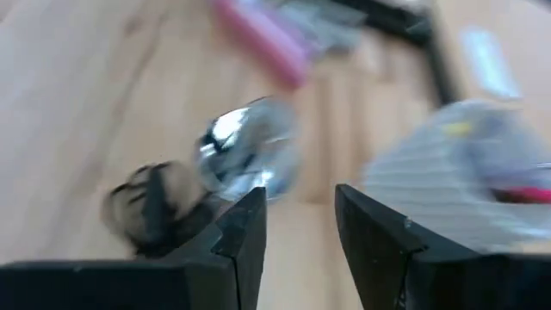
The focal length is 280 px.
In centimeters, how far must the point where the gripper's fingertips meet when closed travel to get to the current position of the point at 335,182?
19.8

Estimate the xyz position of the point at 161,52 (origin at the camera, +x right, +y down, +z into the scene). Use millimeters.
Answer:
(-119, -108, 289)

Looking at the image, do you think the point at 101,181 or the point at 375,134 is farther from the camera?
the point at 375,134

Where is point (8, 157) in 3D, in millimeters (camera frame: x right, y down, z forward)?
(-199, 1, 206)

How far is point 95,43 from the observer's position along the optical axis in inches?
10.49

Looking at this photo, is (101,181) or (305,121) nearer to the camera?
(101,181)

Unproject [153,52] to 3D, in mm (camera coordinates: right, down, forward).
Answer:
(-125, -107, 286)

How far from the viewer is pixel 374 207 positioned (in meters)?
0.083

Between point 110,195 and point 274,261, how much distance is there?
5.73 inches

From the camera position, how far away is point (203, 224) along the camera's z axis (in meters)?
0.232

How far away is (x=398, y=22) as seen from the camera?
0.448m

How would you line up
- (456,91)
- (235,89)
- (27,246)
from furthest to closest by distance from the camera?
1. (456,91)
2. (235,89)
3. (27,246)

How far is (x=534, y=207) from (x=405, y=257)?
245 millimetres

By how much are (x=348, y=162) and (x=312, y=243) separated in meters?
0.105

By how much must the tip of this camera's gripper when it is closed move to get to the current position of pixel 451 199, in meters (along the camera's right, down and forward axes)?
(0.117, 0.013, 0.090)

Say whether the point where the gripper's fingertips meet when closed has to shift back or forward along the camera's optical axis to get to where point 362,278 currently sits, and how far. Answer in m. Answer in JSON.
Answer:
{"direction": "back", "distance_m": 0.029}

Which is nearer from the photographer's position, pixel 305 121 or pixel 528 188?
pixel 528 188

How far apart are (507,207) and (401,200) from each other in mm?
72

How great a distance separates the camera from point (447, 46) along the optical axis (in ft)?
1.674

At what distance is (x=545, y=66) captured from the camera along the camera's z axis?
2.075ft

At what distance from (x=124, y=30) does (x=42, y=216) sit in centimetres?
19.3

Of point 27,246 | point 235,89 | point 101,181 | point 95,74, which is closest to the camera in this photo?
point 27,246

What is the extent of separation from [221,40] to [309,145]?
0.161 metres

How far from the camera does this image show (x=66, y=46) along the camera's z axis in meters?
0.255

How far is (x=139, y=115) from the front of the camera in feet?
0.832

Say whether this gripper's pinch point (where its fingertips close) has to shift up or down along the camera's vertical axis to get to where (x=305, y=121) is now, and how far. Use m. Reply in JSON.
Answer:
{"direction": "up", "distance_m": 0.057}

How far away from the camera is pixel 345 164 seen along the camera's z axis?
31.4 cm
